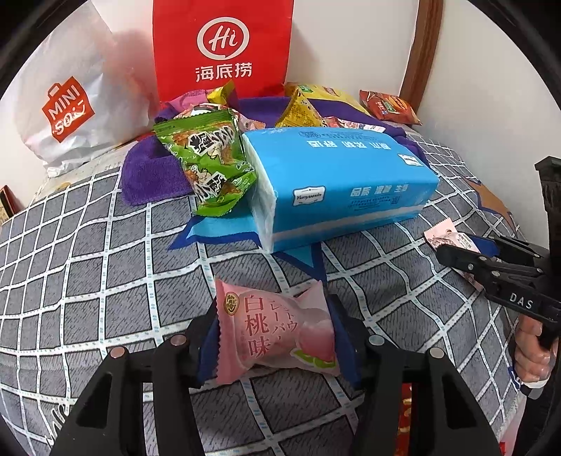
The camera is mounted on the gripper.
For this image, determine the depth of the pink peach-flavour snack packet at (274, 333).

3.5 inches.

What is the true 3D distance from the blue tissue pack at (344, 182) to the green snack bag at (210, 161)?

Around 3.2 inches, point to point.

Calculate the distance from the pink peach-flavour snack packet at (274, 333) to point (369, 188).

approx 4.0 inches

Would the green snack bag at (210, 161) be more than 2 inches from the camera in this shot?

Yes.

How far does the blue tissue pack at (344, 182) lie from the point of view of this shot?

Somewhere near 4.7 inches.

Depth estimate for point (316, 179), please.

Roughly 4.6 inches.

Could you tell me how far apart point (135, 333) and point (337, 112) really are?

Looks like 17.1 inches.

Quick one: depth of point (185, 196)?

Around 7.1 inches.

